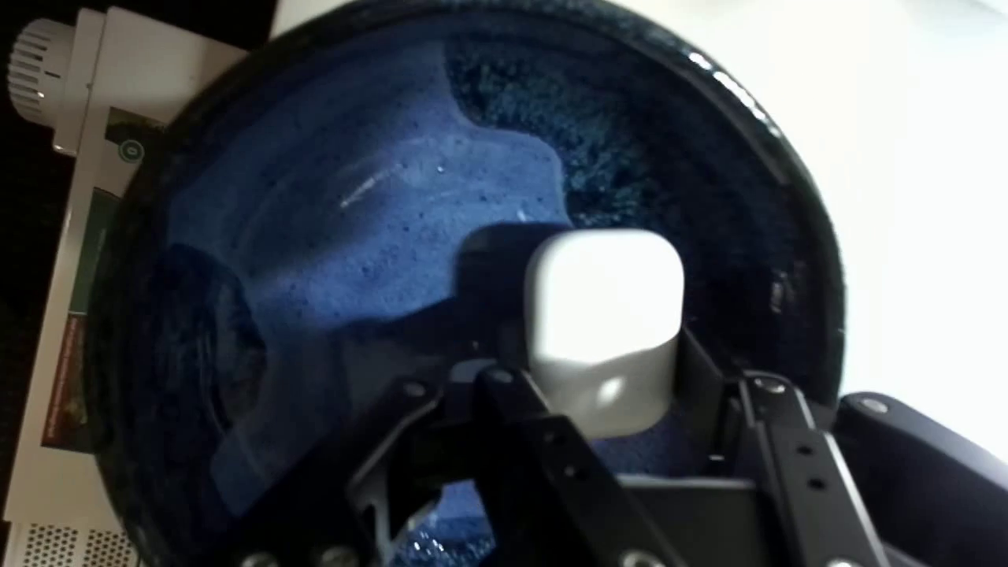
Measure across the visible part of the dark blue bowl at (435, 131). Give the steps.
Actual size ~ 16.9 cm
Edge pixels: (87, 327), (793, 153)
Size in the image = sqrt((793 - 87)**2 + (327 - 153)**2) = 727 px
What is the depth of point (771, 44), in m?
0.23
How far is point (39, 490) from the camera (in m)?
0.35
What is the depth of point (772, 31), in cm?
22.8
